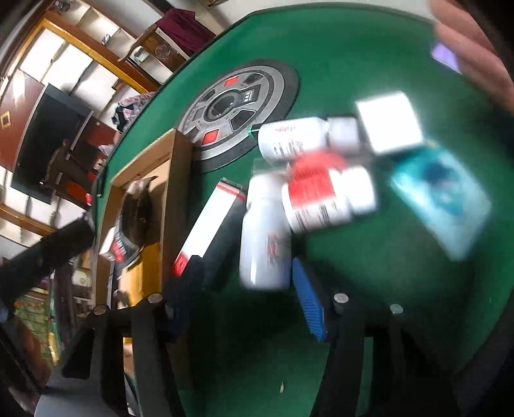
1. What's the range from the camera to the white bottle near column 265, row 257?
About 11.4 centimeters.
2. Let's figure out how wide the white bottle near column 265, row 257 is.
About 3.2 centimeters.
